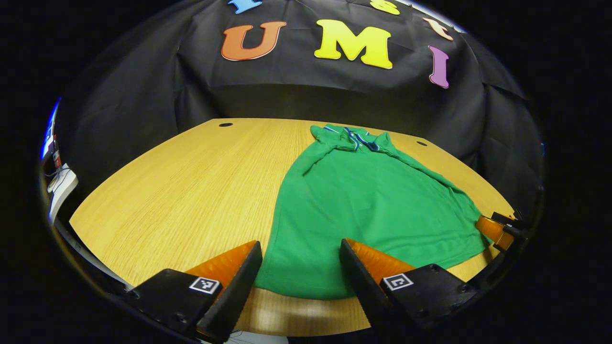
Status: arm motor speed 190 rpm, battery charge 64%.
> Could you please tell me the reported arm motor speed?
The arm motor speed is 190 rpm.
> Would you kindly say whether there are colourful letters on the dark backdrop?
Yes, there are
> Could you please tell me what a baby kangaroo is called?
A joey
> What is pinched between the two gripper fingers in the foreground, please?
Nothing
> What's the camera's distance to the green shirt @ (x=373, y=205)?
That's 0.184 metres.
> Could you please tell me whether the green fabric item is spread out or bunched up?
Spread out
